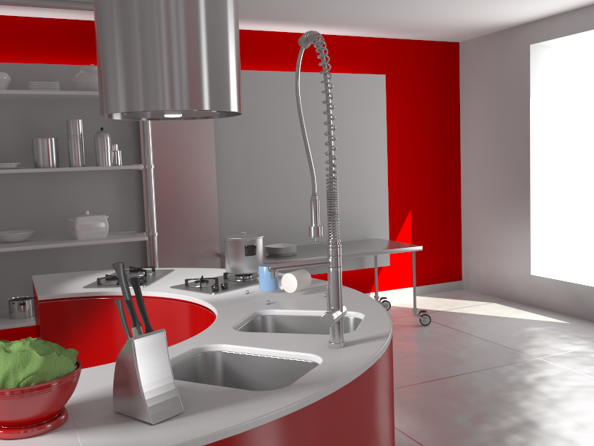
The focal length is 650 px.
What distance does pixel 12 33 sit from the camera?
4968 mm

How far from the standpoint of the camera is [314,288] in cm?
274

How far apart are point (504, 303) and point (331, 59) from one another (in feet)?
9.37

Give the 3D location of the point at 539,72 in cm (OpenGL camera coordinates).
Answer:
(222, 138, -587)

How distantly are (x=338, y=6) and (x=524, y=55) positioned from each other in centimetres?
198

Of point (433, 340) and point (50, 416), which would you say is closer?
point (50, 416)

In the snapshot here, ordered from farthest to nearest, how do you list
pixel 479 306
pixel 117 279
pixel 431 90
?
pixel 431 90, pixel 479 306, pixel 117 279

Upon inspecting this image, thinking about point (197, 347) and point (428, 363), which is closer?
point (197, 347)

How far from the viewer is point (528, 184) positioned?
593 cm

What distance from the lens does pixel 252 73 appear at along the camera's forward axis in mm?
5469

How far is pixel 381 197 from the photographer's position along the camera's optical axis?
239 inches

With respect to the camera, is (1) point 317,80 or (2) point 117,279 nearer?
(2) point 117,279

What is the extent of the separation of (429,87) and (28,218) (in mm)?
4002

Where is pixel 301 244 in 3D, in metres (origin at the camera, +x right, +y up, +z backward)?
(0.04, -0.19, -5.77)

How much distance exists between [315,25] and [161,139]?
5.63 feet

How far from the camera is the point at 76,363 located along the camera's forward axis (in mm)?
1440

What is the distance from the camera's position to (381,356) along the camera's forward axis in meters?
1.84

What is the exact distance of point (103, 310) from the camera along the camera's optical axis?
2.87m

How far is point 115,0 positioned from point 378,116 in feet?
11.9

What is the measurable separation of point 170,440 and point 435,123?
580 centimetres

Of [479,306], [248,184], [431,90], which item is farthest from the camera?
[431,90]

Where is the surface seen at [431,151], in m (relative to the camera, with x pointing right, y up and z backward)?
(1.39, 0.73, -6.64)

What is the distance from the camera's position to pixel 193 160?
5242 millimetres
